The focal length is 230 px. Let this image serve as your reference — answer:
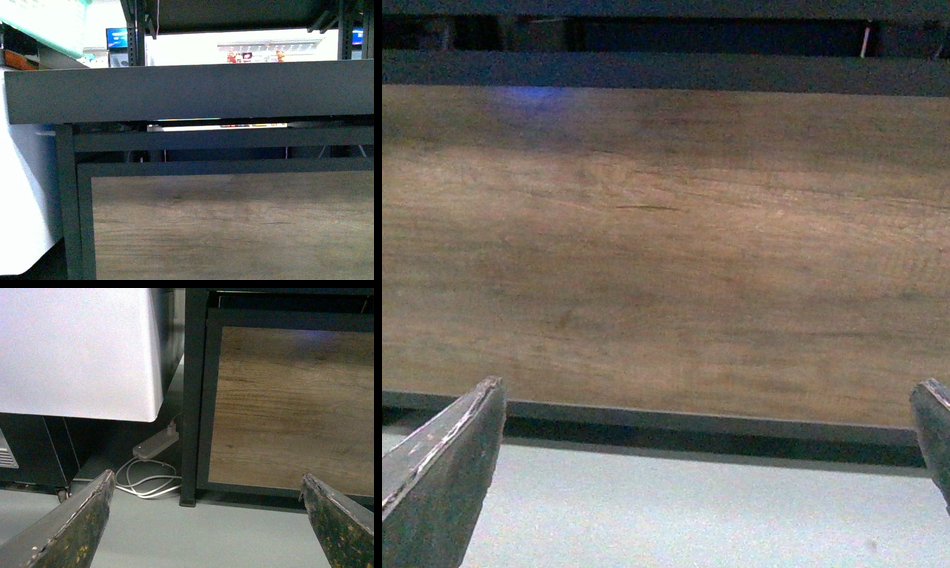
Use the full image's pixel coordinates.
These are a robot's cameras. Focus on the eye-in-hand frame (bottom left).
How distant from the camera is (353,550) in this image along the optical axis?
0.072 m

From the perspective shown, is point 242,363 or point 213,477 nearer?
point 242,363

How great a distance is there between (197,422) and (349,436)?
342mm

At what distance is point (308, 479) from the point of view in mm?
95

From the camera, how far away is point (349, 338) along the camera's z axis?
1.351ft

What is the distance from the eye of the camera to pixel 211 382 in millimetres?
482

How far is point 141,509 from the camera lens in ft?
2.383

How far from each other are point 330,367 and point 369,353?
0.213ft

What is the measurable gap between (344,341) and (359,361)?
0.053 m

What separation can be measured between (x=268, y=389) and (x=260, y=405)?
0.128 ft

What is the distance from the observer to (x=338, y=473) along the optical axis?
57.7 cm

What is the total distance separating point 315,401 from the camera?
48.2 centimetres

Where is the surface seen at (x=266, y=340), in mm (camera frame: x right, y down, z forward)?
(148, -166, 429)

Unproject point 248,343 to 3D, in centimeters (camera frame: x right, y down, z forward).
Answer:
(11.5, -16.4, 43.5)

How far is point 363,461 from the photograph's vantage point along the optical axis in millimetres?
552

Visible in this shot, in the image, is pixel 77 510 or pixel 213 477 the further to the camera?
pixel 213 477

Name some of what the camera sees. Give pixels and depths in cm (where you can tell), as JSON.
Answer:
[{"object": "white cabinet", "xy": [76, 346]}, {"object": "wood panel", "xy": [292, 405], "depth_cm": 49.1}]
